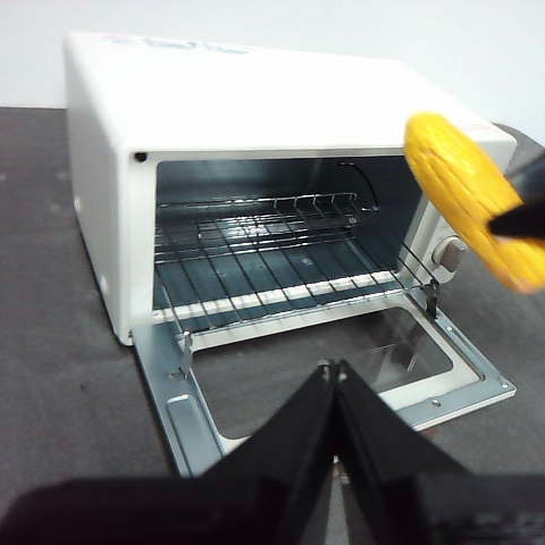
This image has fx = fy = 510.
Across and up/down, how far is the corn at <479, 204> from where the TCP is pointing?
Shift it 3.1 inches to the right and 0.3 inches up.

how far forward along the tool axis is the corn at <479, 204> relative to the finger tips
6.9 inches or so.

